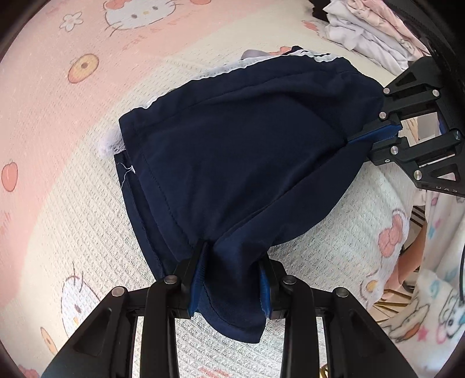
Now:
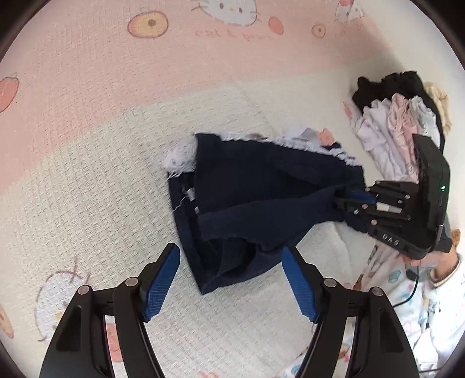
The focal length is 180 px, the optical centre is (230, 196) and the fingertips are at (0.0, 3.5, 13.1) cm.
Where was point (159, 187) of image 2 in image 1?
[112, 176]
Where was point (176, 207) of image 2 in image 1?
[122, 182]
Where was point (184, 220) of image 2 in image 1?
[129, 192]
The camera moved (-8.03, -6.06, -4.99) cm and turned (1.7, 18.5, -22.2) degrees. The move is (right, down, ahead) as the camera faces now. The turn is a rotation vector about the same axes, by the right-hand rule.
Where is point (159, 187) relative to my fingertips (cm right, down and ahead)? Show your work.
In image 1: (112, 176)
Lens distortion: too large to triangulate
Depth ~ 16.4 cm
Right of the camera ~ -6.8 cm
Down from the camera ~ -0.9 cm
Offset = (right, down, depth) - fingertips = (-6.8, -0.9, 16.4) - (0.0, 3.5, 13.1) = (-6.8, -4.4, 3.3) cm
Would the fingertips close on that exact spot? no
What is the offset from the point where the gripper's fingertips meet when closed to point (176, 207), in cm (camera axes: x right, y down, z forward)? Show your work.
In image 1: (122, 182)
Lens distortion: too large to triangulate
Depth ~ 16.2 cm
Right of the camera = (x - centre x) * depth / focal length = (176 - 230) * 16.2 / 180 = -4.9 cm
Down from the camera = (y - centre y) * depth / focal length = (207 - 196) * 16.2 / 180 = 1.0 cm
Offset = (right, down, depth) - fingertips = (-4.9, 1.0, 16.2) - (0.0, 3.5, 13.1) = (-4.9, -2.5, 3.1) cm
Would the fingertips close on that exact spot? no
